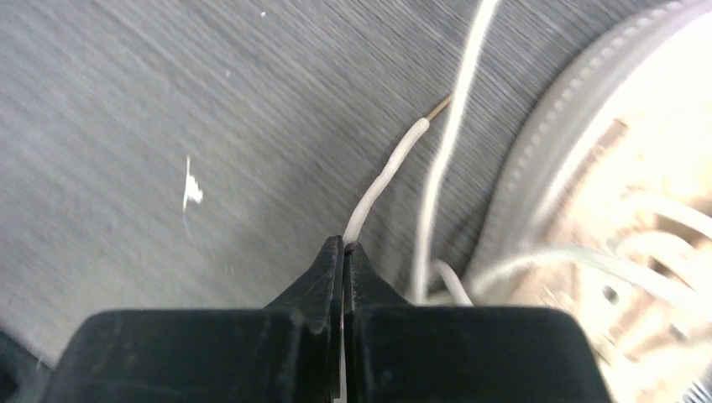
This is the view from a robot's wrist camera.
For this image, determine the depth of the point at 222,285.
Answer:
About 16.1 cm.
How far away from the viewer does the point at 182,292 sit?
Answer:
It's about 16.0 cm away.
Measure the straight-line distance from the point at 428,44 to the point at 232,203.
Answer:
Approximately 11.2 cm.
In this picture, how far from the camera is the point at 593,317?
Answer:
Close to 11.2 cm.
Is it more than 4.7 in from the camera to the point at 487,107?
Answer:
yep
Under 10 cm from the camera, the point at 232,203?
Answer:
nope
